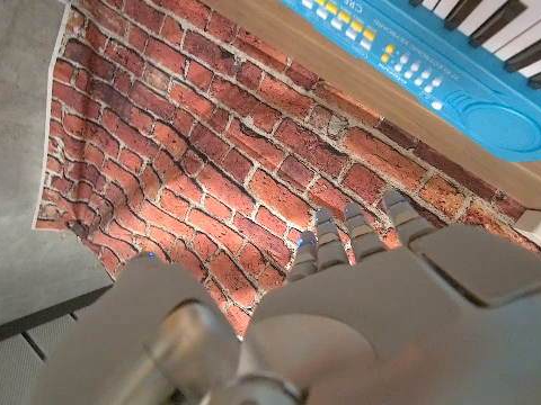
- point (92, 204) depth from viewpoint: 103.2 centimetres
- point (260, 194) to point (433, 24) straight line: 49.8 centimetres
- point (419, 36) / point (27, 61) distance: 113.7 centimetres
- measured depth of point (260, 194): 63.4 centimetres
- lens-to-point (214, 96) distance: 76.6 centimetres
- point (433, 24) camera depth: 16.3 centimetres
